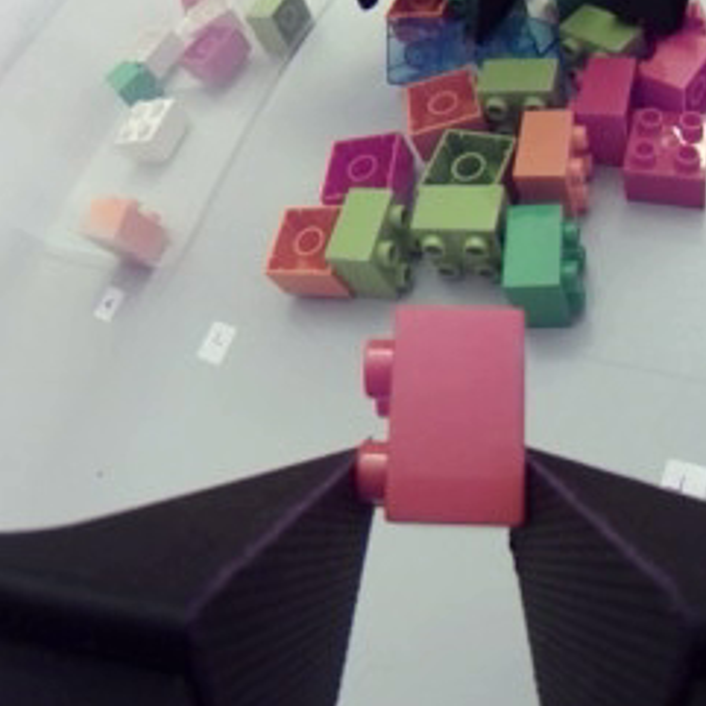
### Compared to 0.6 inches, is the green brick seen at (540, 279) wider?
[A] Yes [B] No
[A]

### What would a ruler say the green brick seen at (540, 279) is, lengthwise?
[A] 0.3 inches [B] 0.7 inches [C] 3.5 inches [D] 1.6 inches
[D]

